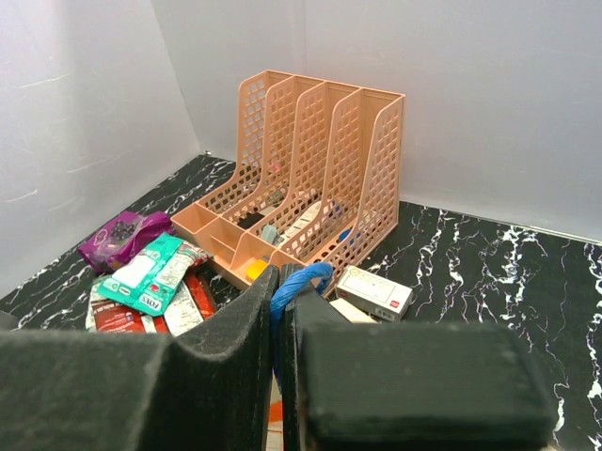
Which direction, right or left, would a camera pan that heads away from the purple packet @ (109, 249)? right
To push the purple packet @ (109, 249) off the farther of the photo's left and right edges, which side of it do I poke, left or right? left
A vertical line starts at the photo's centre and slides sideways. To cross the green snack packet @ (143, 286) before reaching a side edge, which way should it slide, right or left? left
